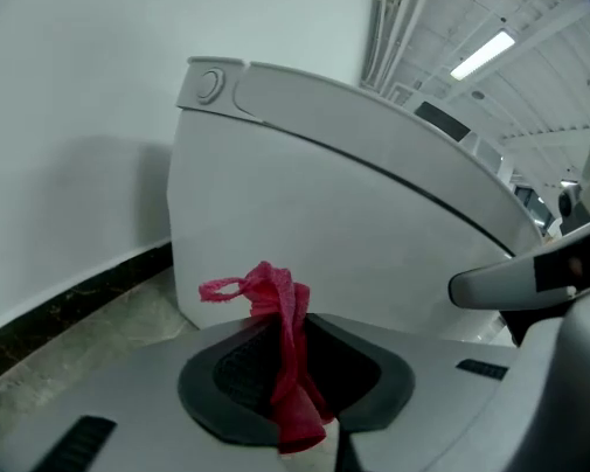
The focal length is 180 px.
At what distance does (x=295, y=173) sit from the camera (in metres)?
0.17

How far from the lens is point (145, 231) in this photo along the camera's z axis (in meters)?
0.33

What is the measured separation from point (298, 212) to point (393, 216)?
95 mm

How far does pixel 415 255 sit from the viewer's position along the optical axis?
0.16 m

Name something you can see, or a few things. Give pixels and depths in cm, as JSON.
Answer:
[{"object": "red cloth", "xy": [286, 326], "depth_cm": 9.0}]

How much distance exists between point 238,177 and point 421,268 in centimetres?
22.5

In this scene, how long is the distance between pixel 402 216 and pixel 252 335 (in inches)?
6.28

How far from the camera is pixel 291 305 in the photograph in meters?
0.10

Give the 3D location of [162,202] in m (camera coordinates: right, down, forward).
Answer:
(-0.305, -0.076, 0.347)

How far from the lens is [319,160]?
0.16 m

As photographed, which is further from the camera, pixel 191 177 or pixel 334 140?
pixel 191 177

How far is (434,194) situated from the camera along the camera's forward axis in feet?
0.45

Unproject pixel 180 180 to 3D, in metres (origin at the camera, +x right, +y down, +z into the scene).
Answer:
(-0.166, -0.080, 0.222)

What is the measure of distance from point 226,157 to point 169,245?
361mm

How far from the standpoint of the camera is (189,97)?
0.554 ft

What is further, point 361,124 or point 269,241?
point 269,241

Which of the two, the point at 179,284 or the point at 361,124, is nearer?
the point at 361,124

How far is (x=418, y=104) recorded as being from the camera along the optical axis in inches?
97.01
